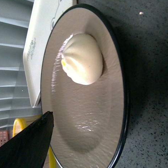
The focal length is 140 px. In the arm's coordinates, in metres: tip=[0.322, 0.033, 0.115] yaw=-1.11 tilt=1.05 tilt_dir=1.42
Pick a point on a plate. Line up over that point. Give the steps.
Plate: at (89, 114)
Spot straight below the gripper: (126, 112)
Error right in the picture ≈ -0.092 m
Error up in the picture ≈ -0.021 m
Picture right, in the arm's axes = (cos(yaw), sin(yaw)) = (cos(-1.11), sin(-1.11)) = (0.445, -0.896)
Picture up, in the arm's axes = (-sin(yaw), cos(yaw)) = (0.896, 0.445)
Move = error right · picture right + error up · picture up = -0.092 · (0.445, -0.896) + (-0.021) · (0.896, 0.445) = (-0.060, 0.073) m
Target = tip + move = (0.322, 0.033) + (-0.060, 0.073) = (0.262, 0.106) m
Length of the move = √((-0.060)² + 0.073²) = 0.094 m
Lined up before moving (within 0.02 m)? 0.094 ≥ 0.02, so no
